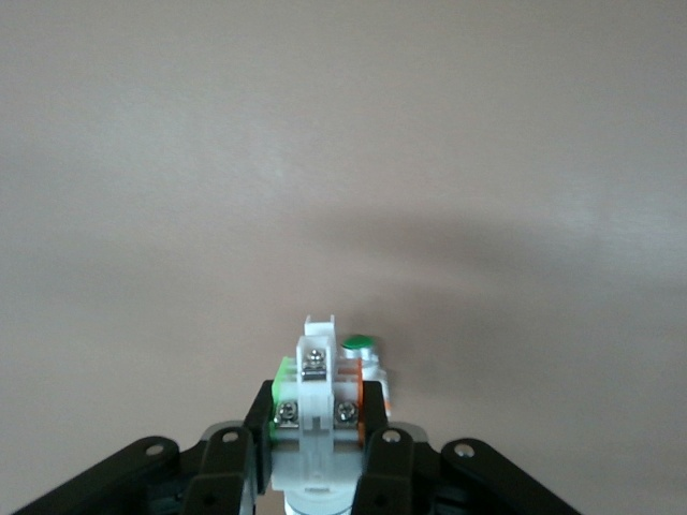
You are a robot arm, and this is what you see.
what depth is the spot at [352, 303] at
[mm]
339 mm
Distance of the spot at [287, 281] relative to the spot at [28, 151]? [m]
0.228 m
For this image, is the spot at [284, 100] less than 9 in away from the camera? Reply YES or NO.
NO
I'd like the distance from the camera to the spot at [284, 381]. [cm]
14.2 cm
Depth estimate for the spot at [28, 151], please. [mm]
325 mm
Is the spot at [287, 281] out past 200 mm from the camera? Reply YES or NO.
YES
